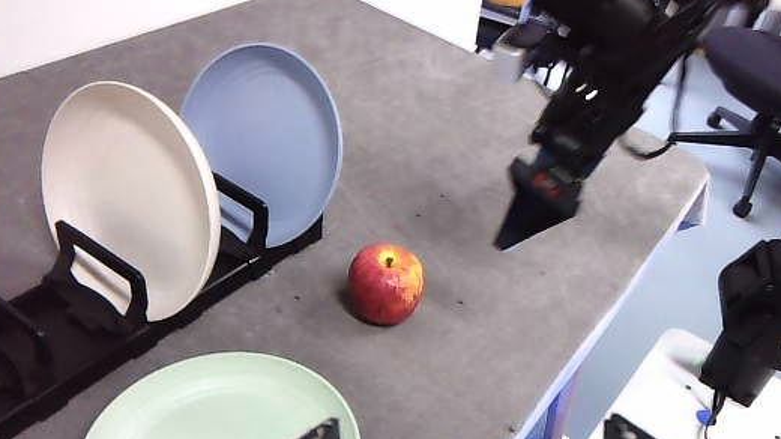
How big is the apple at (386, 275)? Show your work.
Physical size: about 7.6 cm
Edge pixels: (386, 244), (386, 323)
Size in the image = 323 - 244 = 79 px
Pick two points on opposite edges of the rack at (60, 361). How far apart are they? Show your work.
Physical size: about 11.2 cm
Edge pixels: (80, 230), (155, 343)
Size in the image = sqrt((155 - 80)^2 + (343 - 230)^2) = 136 px
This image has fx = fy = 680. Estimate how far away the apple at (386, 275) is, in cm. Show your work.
Depth = focal length * physical size / size in the image = 680 * 7.6 / 79 = 65.4 cm
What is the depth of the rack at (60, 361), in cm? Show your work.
Depth = focal length * physical size / size in the image = 680 * 11.2 / 136 = 56.0 cm
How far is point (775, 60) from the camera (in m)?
2.067
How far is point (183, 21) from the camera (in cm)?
101.3
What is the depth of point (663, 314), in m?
1.840
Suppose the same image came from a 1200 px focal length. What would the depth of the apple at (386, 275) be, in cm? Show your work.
Depth = focal length * physical size / size in the image = 1200 * 7.6 / 79 = 115.4 cm
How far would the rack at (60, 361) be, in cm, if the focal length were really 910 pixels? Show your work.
Depth = focal length * physical size / size in the image = 910 * 11.2 / 136 = 74.9 cm
